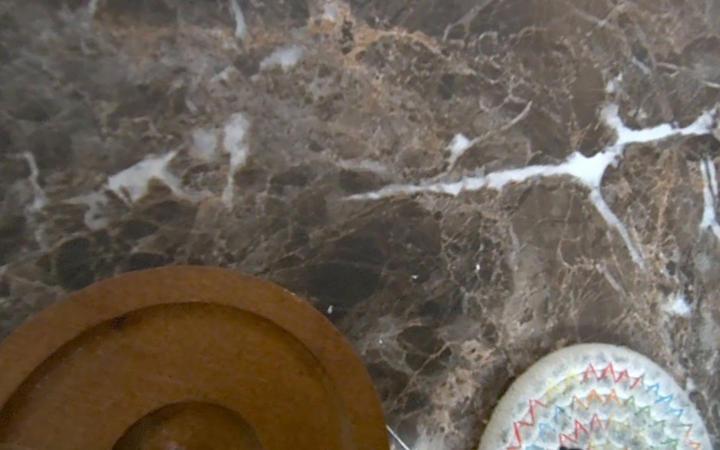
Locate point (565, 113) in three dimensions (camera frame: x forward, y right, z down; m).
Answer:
(0.151, 0.084, -0.042)

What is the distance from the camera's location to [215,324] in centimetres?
9.9

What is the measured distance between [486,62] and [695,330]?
5.41 inches

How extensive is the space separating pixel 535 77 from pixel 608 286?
0.08m

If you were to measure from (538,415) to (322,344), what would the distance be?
3.08 inches

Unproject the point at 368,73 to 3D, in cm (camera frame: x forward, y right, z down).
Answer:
(13.4, 0.3, -4.9)

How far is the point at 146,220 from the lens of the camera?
109mm

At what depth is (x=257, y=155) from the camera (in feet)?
0.39

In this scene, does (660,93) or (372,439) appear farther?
(660,93)

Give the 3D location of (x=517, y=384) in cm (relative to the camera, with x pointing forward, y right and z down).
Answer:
(11.8, 5.4, 5.1)

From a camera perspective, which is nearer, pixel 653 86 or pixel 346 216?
pixel 346 216

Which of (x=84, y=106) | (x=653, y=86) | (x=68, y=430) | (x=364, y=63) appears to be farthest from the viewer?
(x=653, y=86)

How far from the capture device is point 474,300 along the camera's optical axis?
12.7 centimetres

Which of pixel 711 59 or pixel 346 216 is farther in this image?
pixel 711 59

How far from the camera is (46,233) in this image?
0.10 metres

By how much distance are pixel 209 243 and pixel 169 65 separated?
5.3 cm

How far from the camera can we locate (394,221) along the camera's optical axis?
0.412 feet

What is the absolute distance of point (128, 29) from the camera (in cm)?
11.9

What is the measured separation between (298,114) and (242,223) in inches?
1.51

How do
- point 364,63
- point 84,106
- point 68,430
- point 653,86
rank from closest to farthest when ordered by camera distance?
point 68,430 < point 84,106 < point 364,63 < point 653,86

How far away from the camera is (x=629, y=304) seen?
0.14m

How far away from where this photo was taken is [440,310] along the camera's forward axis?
0.12m

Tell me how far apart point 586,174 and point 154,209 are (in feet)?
0.52
